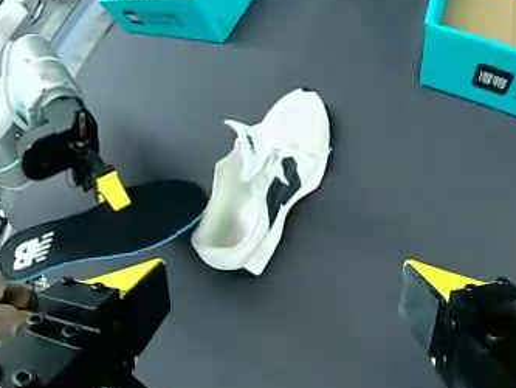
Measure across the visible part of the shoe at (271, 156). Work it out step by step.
True span ≈ 26.8 cm
Edge pixels: (240, 269), (290, 93)
Apparent span = √((290 − 240)² + (269 − 93)²) = 183 px
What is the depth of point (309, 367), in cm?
37.5
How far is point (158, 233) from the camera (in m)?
0.31
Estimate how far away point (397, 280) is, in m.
0.39
